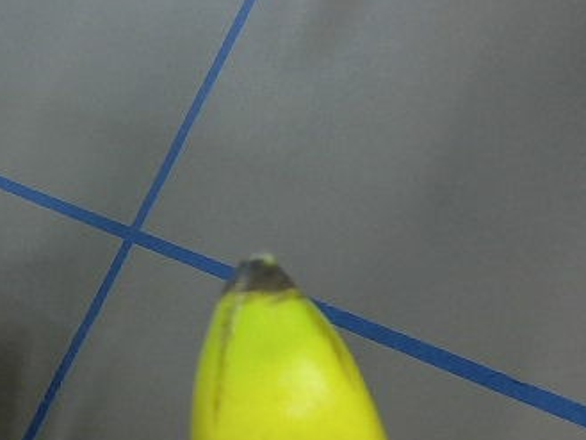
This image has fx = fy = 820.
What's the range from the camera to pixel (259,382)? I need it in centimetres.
13.4

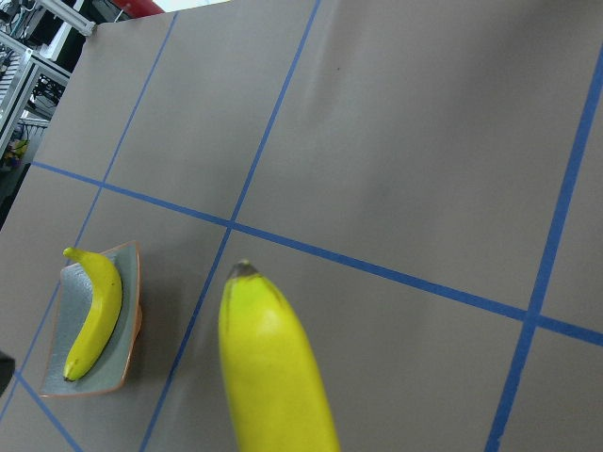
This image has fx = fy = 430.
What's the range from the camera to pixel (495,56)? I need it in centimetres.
47.1

